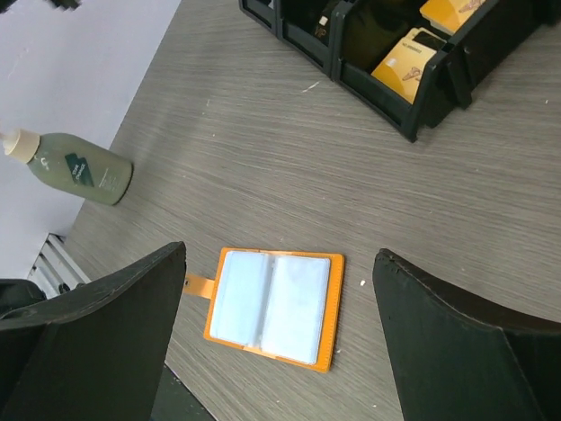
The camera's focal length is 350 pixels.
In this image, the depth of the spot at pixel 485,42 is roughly 26 cm.
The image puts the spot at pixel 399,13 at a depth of 34 cm.
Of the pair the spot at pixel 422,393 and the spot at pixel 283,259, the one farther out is the spot at pixel 283,259.
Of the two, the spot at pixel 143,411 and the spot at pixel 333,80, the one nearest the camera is the spot at pixel 143,411.
